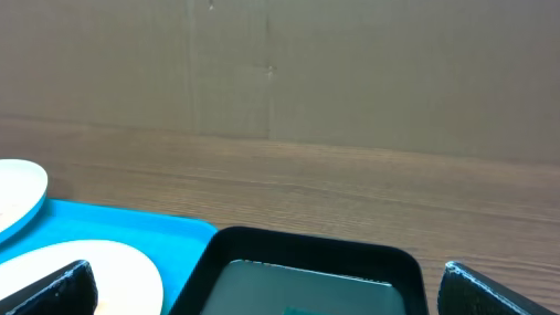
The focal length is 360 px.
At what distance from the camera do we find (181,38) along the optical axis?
61.5 centimetres

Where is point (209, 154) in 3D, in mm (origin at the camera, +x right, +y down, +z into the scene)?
(-119, -6, 600)

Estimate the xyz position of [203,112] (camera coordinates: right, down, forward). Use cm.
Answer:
(-14.3, -8.5, 66.5)

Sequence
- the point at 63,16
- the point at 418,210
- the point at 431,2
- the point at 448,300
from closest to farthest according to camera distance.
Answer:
the point at 448,300 → the point at 418,210 → the point at 431,2 → the point at 63,16

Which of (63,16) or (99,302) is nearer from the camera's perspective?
(99,302)

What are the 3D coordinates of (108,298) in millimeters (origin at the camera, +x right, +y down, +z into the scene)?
(-154, 127, 316)

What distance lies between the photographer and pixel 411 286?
310 millimetres

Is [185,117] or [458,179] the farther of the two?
[185,117]

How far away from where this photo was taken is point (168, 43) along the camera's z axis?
2.046 feet

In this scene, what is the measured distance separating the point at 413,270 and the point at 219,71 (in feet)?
1.501

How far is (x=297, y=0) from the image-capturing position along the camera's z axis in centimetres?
55.1

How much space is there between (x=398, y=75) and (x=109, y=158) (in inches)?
19.17

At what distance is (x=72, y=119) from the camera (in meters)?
0.741

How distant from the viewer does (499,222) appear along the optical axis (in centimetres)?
43.2

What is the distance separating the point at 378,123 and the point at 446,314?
1.745ft

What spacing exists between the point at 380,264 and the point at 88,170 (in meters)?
0.450

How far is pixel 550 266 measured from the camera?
0.366 m

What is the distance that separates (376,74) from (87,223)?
463 millimetres

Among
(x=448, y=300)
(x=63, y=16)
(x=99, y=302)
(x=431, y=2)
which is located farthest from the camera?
(x=63, y=16)

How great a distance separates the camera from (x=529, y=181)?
0.522m

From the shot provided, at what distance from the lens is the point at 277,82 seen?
61.1cm

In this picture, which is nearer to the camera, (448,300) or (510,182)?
(448,300)

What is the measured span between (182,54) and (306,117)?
0.809 feet
